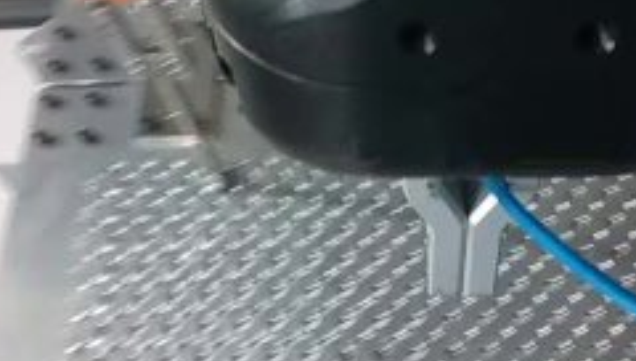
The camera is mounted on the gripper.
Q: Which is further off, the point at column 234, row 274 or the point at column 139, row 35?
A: the point at column 139, row 35
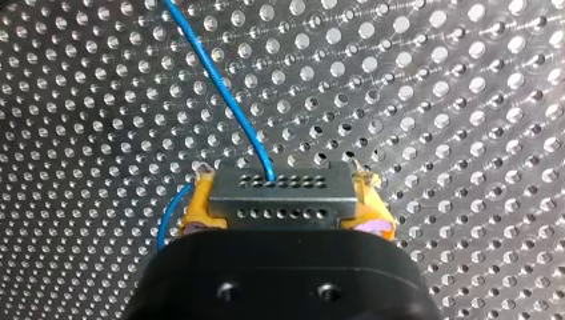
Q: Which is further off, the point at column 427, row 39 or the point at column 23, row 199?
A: the point at column 23, row 199
